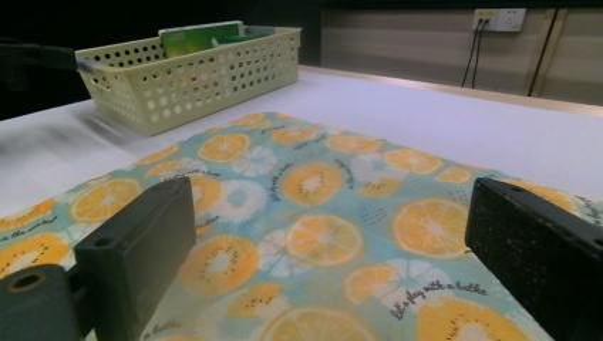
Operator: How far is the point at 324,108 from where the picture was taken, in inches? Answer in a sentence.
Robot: The distance from the camera to the point at 324,108 is 15.8 in.
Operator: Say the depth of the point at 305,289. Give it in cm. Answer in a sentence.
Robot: The point at 305,289 sits 16.4 cm from the camera.
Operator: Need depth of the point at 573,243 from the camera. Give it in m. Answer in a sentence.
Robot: The estimated depth of the point at 573,243 from the camera is 0.060 m.
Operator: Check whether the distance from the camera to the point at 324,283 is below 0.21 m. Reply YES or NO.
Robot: YES.
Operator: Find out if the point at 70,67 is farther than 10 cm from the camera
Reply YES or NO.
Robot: YES.
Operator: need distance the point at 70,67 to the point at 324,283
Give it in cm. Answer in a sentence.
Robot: The Euclidean distance from the point at 70,67 to the point at 324,283 measures 38.2 cm.
